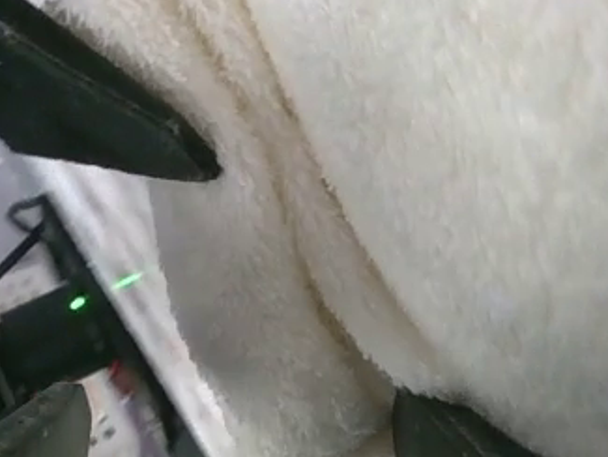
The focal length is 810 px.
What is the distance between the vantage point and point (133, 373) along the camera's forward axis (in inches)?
19.80

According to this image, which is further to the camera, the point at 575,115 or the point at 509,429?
the point at 509,429

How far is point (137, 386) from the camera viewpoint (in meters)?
0.505

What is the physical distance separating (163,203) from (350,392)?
49 millimetres

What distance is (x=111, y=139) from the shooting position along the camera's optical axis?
13.6cm

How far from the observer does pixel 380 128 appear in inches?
4.42

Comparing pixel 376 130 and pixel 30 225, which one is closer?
pixel 376 130

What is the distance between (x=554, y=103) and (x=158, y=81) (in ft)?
0.219

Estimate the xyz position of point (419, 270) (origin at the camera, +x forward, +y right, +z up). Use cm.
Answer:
(11.3, 1.6, -0.6)

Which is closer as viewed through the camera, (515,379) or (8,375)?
(515,379)

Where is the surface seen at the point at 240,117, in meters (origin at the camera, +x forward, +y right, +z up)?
(0.132, -0.010, 0.018)

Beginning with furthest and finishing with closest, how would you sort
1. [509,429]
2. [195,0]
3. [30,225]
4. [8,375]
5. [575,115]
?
[30,225] > [8,375] > [195,0] > [509,429] > [575,115]

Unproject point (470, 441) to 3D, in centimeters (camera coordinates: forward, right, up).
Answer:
(10.8, 2.2, -2.9)

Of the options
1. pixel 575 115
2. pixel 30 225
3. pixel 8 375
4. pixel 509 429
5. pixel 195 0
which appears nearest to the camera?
pixel 575 115

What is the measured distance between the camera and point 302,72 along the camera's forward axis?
0.120 m

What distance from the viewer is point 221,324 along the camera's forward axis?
0.490 feet

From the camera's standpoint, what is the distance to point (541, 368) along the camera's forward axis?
0.101m

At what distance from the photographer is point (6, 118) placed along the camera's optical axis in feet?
0.495

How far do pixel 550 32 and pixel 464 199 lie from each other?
0.024 metres

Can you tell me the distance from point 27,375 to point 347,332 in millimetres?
416

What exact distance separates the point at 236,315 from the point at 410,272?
43mm

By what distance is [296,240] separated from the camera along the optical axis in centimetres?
13.9

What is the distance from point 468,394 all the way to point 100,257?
0.403m
